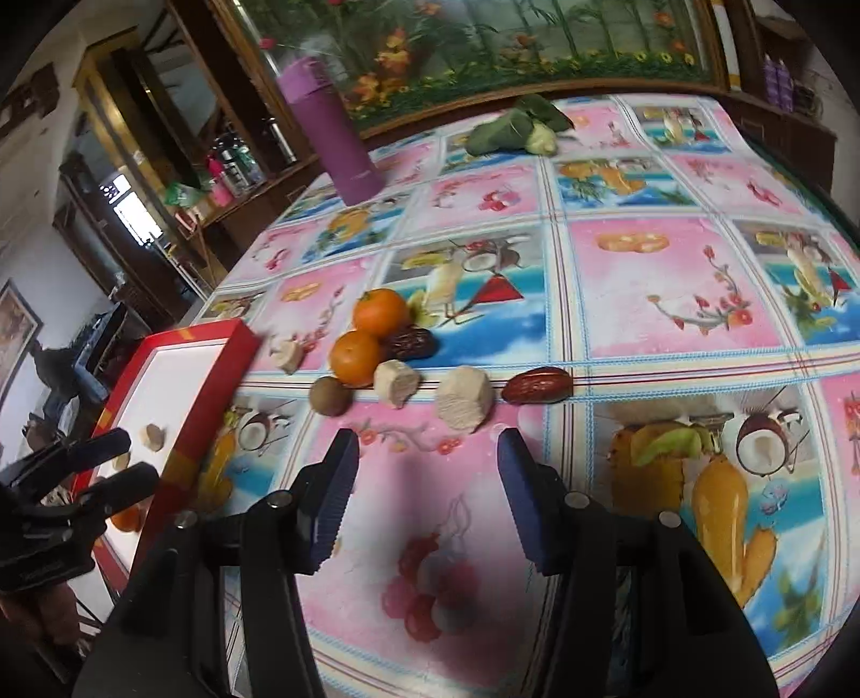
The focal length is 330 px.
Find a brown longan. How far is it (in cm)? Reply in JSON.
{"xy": [329, 396], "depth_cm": 18.0}
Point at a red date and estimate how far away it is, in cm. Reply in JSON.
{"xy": [538, 385], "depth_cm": 13.8}
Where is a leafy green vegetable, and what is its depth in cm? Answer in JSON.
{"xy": [511, 132], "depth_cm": 32.8}
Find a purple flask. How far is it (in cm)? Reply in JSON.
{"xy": [334, 135], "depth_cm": 34.7}
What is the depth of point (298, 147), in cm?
122.2
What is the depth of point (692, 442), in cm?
10.2
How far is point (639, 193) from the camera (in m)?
0.220
